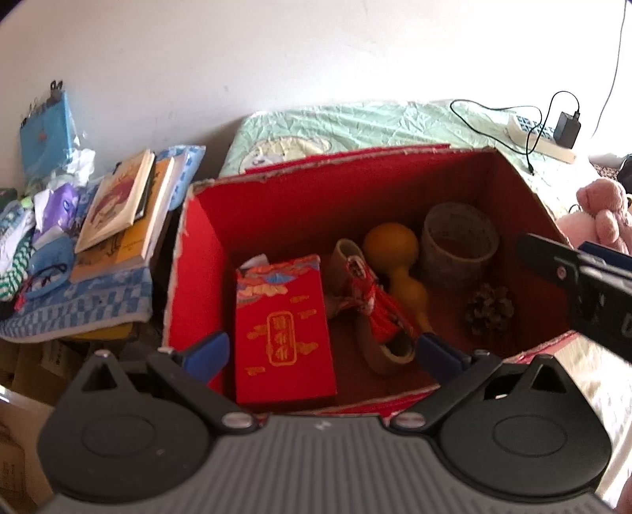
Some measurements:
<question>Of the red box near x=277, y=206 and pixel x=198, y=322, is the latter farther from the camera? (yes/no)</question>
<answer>No.</answer>
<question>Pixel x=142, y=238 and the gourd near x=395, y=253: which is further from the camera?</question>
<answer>pixel x=142, y=238</answer>
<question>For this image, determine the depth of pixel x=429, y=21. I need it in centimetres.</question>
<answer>39.7</answer>
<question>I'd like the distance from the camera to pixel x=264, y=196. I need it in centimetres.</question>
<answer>24.9</answer>
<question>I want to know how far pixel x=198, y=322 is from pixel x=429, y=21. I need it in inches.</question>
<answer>24.4</answer>
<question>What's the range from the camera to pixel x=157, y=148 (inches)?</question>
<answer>23.3</answer>
